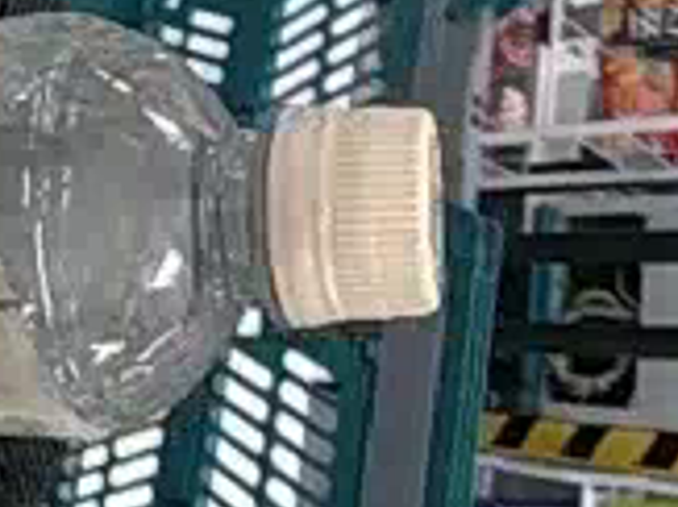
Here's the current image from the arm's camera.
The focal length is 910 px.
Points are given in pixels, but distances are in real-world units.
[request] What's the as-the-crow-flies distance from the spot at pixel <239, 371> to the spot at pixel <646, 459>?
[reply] My estimate is 1.79 m.
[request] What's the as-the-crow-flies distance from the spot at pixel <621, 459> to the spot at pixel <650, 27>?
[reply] My estimate is 1.05 m.
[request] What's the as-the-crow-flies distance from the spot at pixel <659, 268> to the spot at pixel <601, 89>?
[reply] My estimate is 0.87 m.
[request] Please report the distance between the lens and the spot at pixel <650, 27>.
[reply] About 1.36 m.
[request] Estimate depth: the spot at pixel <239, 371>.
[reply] 0.39 m, roughly.
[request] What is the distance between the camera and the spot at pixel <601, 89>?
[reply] It's about 1.34 m away.
